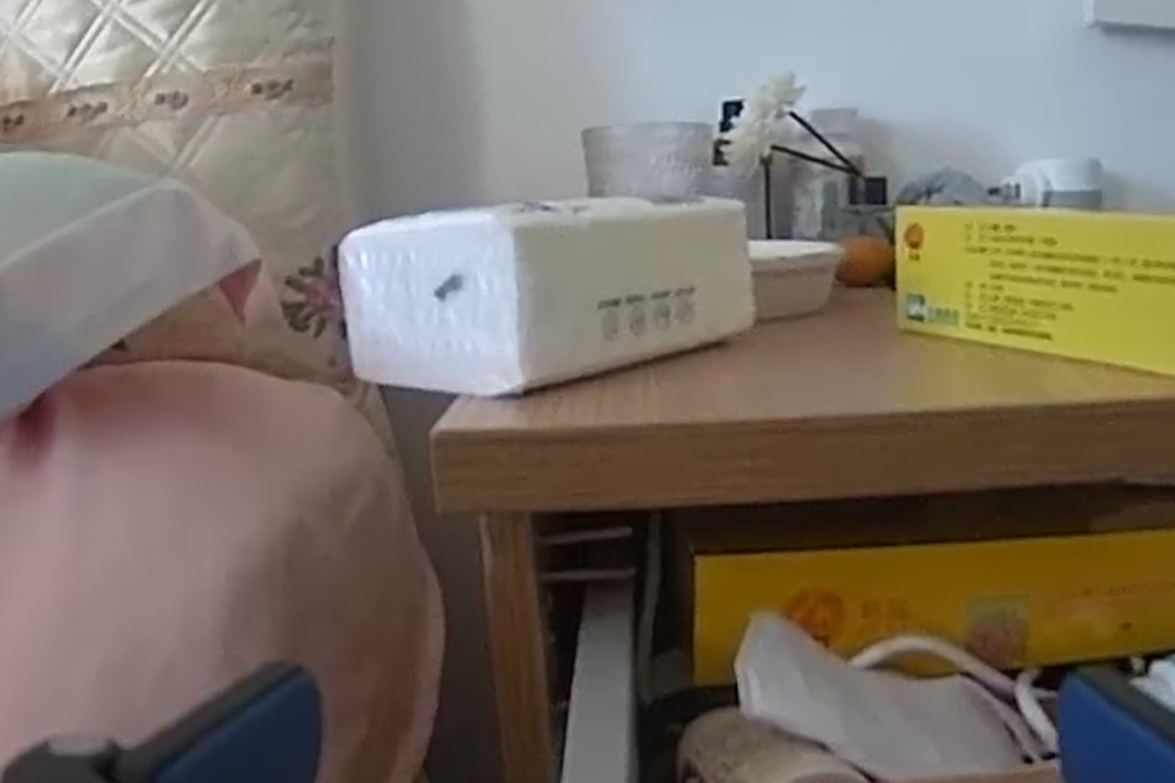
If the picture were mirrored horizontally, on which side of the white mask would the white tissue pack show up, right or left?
right
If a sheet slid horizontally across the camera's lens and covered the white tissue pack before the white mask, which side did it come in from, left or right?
left
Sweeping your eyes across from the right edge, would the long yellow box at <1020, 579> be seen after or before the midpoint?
before
